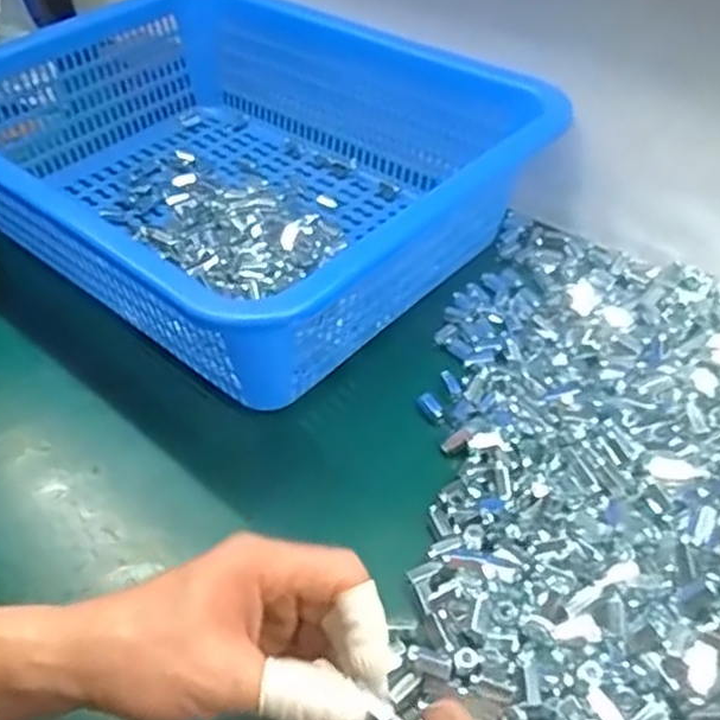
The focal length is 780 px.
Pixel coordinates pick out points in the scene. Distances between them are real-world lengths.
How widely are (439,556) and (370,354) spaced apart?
0.18 metres

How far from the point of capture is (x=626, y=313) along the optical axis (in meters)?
0.59

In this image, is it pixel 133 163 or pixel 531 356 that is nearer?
pixel 531 356

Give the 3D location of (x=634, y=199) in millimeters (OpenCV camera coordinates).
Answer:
(221, -131, 645)

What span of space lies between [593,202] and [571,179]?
2.8 centimetres

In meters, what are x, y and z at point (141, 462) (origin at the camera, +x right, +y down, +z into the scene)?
(-0.143, 0.066, 0.507)

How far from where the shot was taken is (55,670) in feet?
1.03

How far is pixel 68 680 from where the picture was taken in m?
0.32

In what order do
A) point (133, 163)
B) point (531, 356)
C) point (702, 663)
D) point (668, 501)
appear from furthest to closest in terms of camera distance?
point (133, 163)
point (531, 356)
point (668, 501)
point (702, 663)

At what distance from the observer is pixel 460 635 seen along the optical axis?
0.41 meters

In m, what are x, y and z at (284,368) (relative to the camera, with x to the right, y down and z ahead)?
(-0.050, 0.005, 0.509)

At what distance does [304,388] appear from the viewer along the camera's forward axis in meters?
0.53

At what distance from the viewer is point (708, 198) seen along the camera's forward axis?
61.2cm

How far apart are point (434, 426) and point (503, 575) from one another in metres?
0.13

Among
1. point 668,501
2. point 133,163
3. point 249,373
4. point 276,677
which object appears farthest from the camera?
point 133,163

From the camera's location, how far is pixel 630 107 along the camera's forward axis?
0.63 metres

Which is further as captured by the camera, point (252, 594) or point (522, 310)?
point (522, 310)

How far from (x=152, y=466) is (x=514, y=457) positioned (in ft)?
0.75

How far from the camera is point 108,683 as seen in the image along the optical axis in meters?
0.31

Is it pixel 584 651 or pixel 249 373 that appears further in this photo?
pixel 249 373

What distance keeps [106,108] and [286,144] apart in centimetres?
18.5

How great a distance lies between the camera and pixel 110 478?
50.1cm

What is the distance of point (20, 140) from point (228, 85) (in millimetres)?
223
